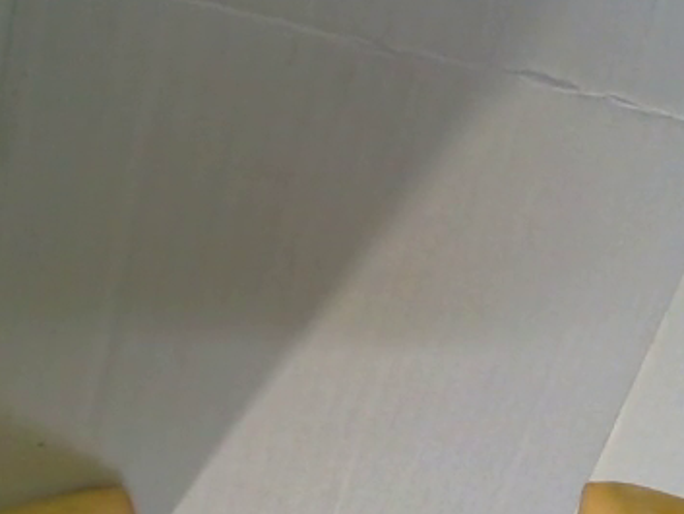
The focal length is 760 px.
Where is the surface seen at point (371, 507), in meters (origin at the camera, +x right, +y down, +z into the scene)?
(0.004, 0.034, 0.105)

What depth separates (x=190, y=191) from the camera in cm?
7.6

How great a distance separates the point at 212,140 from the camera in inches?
2.95

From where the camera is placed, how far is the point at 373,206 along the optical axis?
8.5 cm

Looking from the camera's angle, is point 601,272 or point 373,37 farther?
point 601,272

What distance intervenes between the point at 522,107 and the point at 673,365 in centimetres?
5.4

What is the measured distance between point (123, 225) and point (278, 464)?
0.038 meters

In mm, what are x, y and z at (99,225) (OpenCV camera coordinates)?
(-24, -3, 74)

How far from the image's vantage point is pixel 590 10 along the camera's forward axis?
8.7 centimetres

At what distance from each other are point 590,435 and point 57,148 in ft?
0.288

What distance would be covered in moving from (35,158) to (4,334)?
1.8cm

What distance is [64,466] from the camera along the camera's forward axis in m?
0.084

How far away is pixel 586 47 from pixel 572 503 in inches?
2.87

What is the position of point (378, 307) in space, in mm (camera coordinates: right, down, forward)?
(4, 6, 91)

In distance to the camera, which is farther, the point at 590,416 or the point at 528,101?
the point at 590,416

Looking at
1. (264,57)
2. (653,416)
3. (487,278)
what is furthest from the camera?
(653,416)

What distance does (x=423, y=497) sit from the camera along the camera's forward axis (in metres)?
0.109

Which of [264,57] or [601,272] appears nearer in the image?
[264,57]

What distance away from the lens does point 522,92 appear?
87mm

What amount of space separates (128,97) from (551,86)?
0.048 metres

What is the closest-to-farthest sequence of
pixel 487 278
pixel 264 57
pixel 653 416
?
pixel 264 57 < pixel 487 278 < pixel 653 416

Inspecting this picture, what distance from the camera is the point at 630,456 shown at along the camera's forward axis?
4.82 inches

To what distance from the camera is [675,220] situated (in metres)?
0.105
